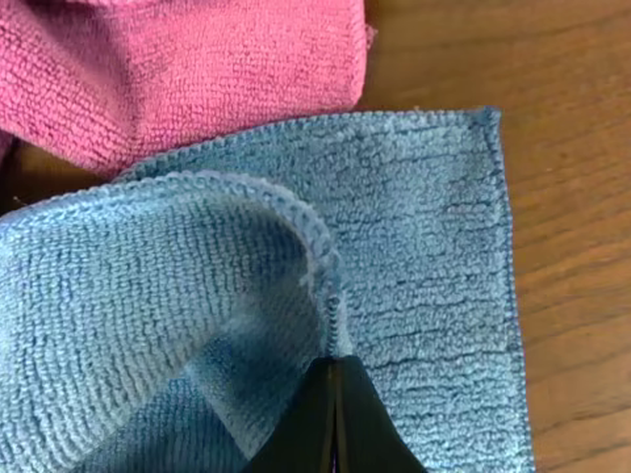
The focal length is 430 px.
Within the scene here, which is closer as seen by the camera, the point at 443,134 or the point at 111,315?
the point at 111,315

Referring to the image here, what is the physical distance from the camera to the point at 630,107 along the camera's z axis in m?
0.131

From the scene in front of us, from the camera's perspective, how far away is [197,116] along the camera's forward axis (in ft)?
0.376

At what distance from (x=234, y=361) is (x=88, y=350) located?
3.4 cm

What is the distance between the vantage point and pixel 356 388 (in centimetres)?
7.7

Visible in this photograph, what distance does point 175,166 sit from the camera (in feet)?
0.363

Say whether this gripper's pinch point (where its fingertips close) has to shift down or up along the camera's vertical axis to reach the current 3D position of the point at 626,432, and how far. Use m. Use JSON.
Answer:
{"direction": "down", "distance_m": 0.022}

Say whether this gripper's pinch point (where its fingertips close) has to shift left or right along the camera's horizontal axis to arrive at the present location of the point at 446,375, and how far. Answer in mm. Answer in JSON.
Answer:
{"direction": "right", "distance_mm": 33}

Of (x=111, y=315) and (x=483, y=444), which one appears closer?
(x=111, y=315)

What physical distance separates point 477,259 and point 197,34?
0.334 ft

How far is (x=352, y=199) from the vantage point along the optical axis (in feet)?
0.395

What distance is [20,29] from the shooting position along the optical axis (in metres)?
0.101

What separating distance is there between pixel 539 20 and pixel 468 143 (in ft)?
0.182

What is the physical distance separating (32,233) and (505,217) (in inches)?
4.61

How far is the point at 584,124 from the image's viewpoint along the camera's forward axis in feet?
0.427

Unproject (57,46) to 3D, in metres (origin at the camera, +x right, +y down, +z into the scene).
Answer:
(-0.064, -0.047, 0.107)

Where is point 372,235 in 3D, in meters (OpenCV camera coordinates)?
(0.016, 0.000, 0.122)

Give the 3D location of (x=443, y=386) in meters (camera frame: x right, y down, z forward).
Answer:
(0.036, 0.042, 0.118)

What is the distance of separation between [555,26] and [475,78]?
33 millimetres

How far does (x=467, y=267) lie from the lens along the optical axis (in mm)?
123

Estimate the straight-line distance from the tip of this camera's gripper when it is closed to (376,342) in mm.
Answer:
29

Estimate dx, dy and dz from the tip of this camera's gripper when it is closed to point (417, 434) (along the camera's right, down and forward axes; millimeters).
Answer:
(25, 20, 22)

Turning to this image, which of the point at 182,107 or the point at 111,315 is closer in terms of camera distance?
the point at 111,315

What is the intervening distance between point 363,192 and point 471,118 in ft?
0.123

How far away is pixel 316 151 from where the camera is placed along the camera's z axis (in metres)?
0.119
